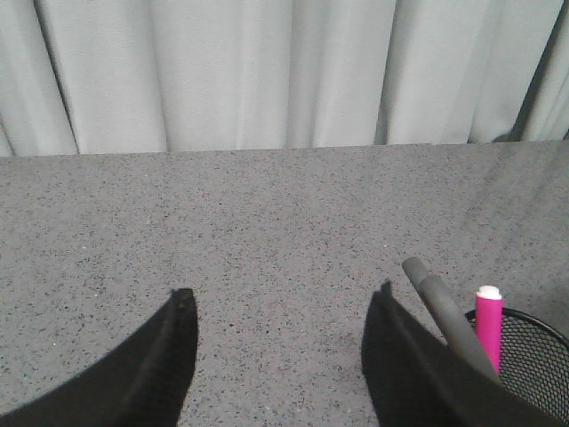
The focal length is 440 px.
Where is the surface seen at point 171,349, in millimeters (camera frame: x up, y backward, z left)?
(-30, -86, 22)

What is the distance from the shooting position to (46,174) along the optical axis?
1.659 ft

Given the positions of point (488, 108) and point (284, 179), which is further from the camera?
point (488, 108)

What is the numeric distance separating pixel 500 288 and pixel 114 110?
1.521 ft

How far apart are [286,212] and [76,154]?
0.885 ft

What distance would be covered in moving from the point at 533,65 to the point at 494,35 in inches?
5.12

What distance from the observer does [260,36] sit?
1.616 ft

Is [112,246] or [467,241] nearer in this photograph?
[112,246]

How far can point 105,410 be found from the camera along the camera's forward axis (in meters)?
0.062

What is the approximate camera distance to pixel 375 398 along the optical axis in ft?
0.338

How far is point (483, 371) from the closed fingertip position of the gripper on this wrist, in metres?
0.131

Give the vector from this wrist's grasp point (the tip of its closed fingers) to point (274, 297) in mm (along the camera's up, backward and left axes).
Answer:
(-61, -288, 10)

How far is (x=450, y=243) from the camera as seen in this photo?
19.19 inches

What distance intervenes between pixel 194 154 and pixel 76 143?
0.462ft

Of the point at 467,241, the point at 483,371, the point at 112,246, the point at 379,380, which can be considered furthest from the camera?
the point at 467,241

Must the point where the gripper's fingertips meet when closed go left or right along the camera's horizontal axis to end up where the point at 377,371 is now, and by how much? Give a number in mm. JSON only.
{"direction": "right", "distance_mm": 22}

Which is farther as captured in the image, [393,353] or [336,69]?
[336,69]

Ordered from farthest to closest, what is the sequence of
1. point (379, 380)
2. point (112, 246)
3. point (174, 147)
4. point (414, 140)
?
point (414, 140) → point (174, 147) → point (112, 246) → point (379, 380)

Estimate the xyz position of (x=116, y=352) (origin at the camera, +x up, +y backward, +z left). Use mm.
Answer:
(-28, -80, 30)

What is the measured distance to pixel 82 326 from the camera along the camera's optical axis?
36.1 cm

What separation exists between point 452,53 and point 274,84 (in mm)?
233

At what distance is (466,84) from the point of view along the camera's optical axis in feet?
1.950

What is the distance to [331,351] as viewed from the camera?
36.6 cm

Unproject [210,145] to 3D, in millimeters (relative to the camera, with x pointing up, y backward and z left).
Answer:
(68, -593, 102)

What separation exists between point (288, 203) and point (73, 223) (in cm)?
22.9

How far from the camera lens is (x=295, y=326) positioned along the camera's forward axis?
1.252 feet

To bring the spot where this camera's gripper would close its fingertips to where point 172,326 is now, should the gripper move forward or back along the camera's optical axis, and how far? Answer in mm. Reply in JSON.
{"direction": "back", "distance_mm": 27}
